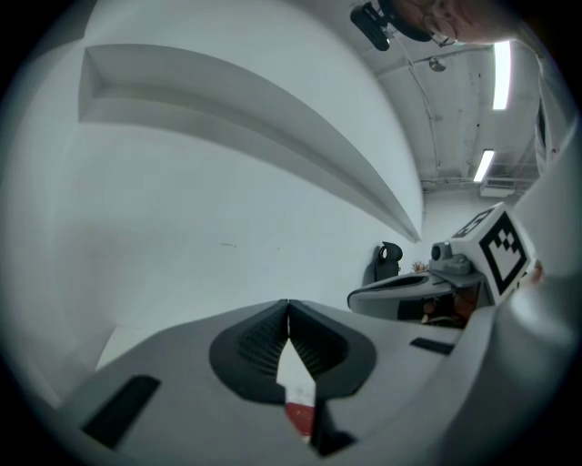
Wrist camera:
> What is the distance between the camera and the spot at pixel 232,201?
0.369 m
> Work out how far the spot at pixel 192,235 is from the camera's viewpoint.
0.312 m
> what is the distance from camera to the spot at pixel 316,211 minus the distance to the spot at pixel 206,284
0.234 m
